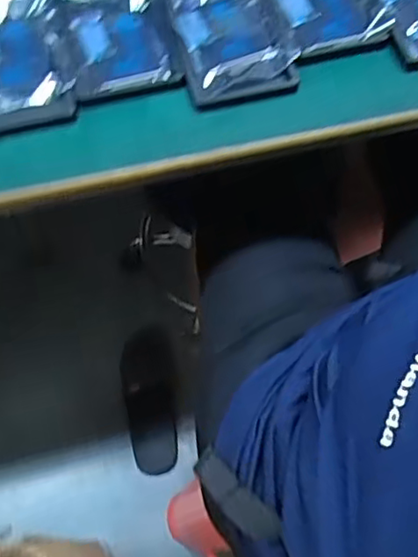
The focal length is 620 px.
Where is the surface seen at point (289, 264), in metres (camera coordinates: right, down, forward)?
(0.080, -0.015, 0.616)

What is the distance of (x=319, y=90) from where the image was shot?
0.521 m

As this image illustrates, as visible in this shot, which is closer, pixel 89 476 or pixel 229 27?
pixel 229 27

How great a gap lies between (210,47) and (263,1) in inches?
2.85

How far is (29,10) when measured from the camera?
1.739ft

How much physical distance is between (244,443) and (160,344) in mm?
670

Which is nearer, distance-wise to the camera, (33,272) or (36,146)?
(36,146)

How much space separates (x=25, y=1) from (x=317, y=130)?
28.0 cm

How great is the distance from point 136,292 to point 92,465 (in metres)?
0.326

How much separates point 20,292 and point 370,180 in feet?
2.224

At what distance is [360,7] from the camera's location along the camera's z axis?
54.2 cm

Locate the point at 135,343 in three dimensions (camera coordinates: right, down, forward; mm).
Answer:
(-134, 118, 1153)

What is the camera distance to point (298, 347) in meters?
0.523

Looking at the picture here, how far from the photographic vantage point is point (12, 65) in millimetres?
508

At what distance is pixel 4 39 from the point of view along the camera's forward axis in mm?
517

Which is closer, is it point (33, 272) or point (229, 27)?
point (229, 27)

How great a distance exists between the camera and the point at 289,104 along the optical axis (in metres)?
0.513

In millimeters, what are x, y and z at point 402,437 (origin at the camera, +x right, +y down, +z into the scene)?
(73, 59, 239)

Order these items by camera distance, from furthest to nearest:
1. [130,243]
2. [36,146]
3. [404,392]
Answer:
[130,243] > [36,146] > [404,392]

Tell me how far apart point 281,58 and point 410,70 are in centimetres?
11.5

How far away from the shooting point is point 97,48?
0.526 meters

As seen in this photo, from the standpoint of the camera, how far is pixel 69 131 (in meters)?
0.496

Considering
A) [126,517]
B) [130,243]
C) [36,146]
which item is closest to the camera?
[36,146]
